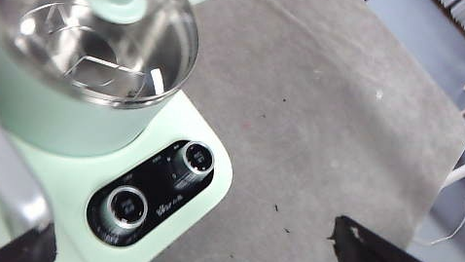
Question: Is the knob seen at column 125, row 207 more than 2 cm in width?
Answer: yep

Question: If the robot picked up the knob seen at column 125, row 207, which way would it have to carry it in the image to reach the lid seen at column 125, row 9, down or up?
Answer: up

